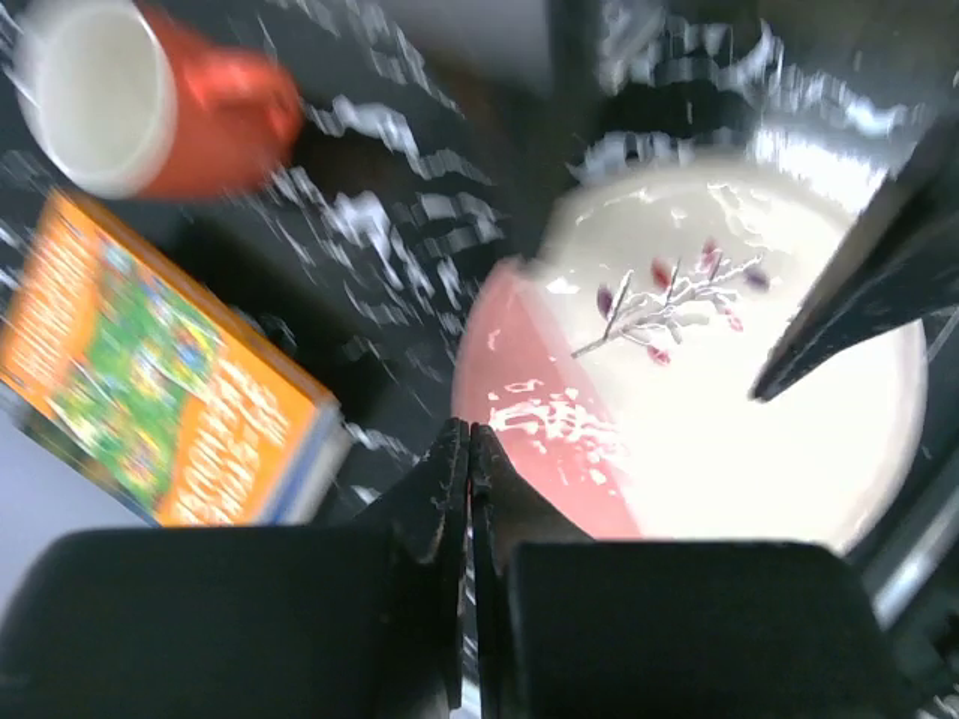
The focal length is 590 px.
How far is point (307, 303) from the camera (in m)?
0.360
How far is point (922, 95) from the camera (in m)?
0.250
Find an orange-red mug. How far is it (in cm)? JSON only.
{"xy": [144, 98], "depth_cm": 27.9}
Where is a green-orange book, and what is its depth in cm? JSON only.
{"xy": [150, 375], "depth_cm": 33.4}
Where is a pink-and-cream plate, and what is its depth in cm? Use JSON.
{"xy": [705, 390], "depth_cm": 28.9}
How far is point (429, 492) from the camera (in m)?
0.098
